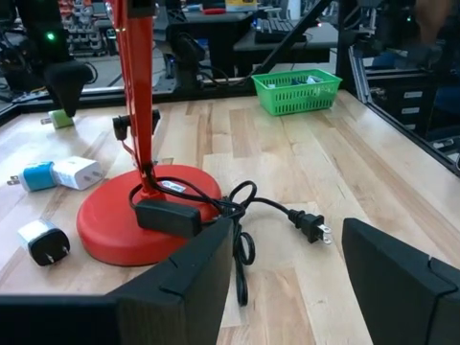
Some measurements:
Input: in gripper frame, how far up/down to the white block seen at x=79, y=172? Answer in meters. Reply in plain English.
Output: The up/down move of the end effector in its own frame that lines it up with the white block seen at x=79, y=172 is 0.071 meters down.
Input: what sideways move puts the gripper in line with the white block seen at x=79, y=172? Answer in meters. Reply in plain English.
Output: The left-right offset of the white block seen at x=79, y=172 with respect to the end effector is 0.236 meters left.
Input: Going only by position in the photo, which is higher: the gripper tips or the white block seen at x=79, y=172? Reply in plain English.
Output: In the photo, the white block seen at x=79, y=172 appears higher than the gripper tips.
